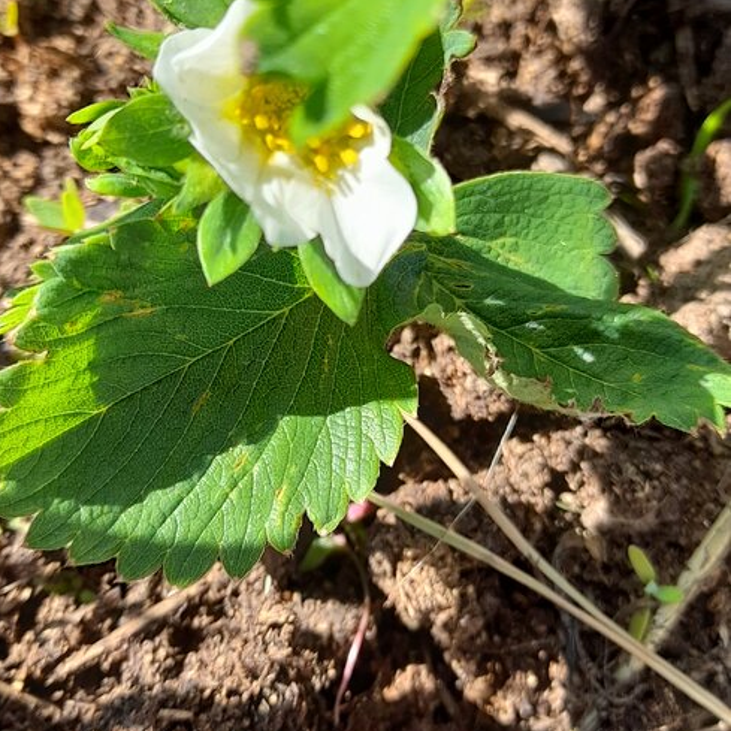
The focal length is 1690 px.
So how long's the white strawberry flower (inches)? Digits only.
1.1
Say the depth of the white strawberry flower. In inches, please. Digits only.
6.0
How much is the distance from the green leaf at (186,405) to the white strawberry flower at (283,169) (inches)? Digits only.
1.3
